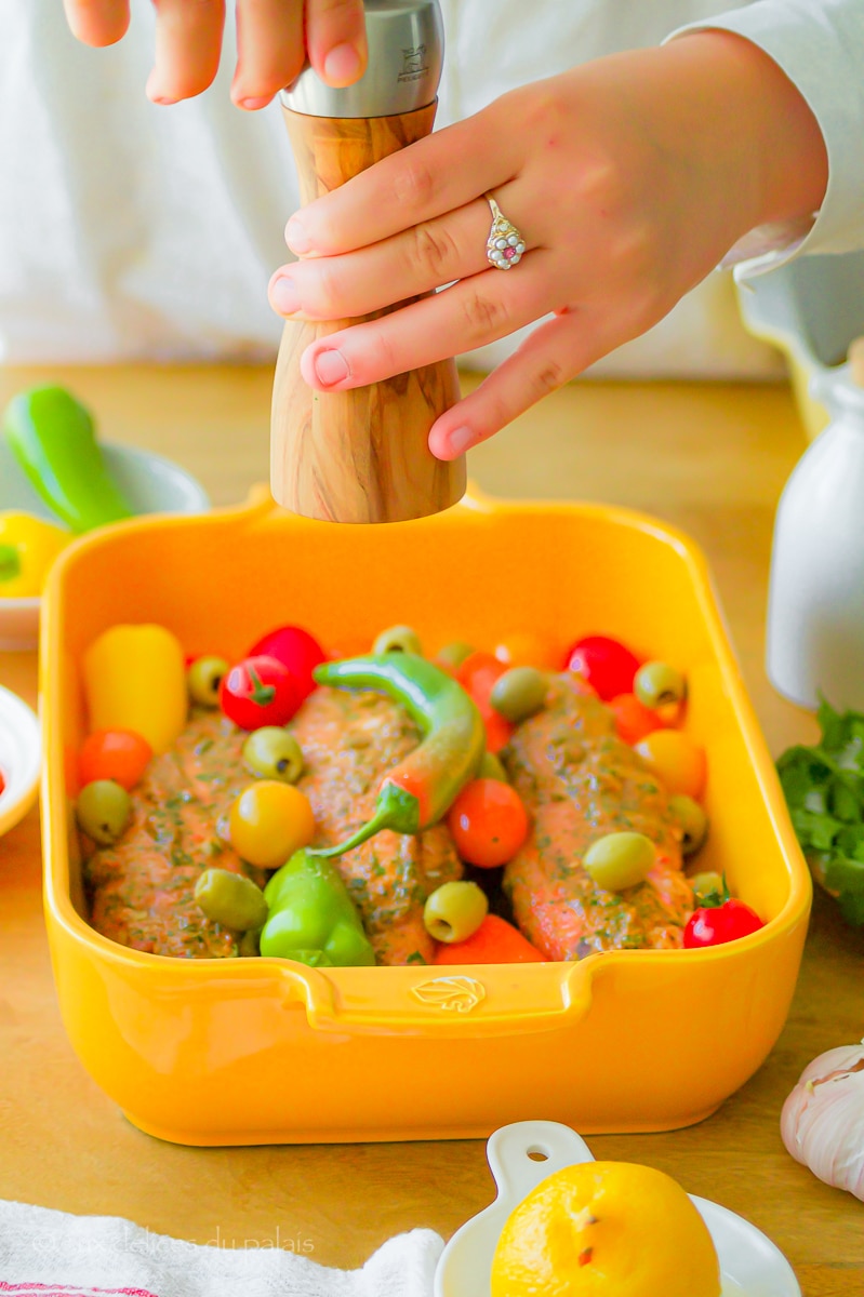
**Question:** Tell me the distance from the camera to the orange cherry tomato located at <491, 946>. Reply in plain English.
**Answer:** The image puts the orange cherry tomato located at <491, 946> at a depth of 67.9 centimeters.

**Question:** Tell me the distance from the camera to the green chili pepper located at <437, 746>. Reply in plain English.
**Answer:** The image puts the green chili pepper located at <437, 746> at a depth of 70.8 centimeters.

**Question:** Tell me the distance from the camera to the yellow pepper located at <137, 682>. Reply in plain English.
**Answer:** The image puts the yellow pepper located at <137, 682> at a depth of 77.5 centimeters.

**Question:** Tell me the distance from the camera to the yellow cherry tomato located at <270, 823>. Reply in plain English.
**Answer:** The image puts the yellow cherry tomato located at <270, 823> at a depth of 69.3 centimeters.

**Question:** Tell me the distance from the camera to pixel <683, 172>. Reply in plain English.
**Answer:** The image puts pixel <683, 172> at a depth of 63.6 centimeters.

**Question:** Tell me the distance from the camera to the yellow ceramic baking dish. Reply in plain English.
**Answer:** The image puts the yellow ceramic baking dish at a depth of 60.4 centimeters.

